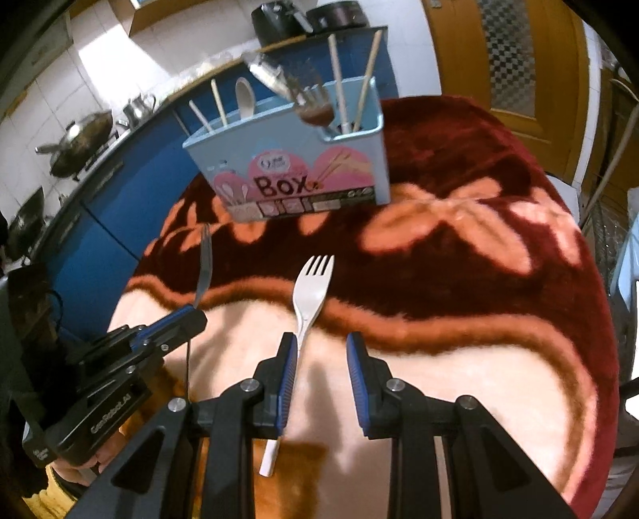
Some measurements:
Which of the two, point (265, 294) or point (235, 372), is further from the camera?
point (265, 294)
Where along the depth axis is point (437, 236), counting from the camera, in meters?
0.172 m
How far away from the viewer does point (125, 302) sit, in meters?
0.282 m
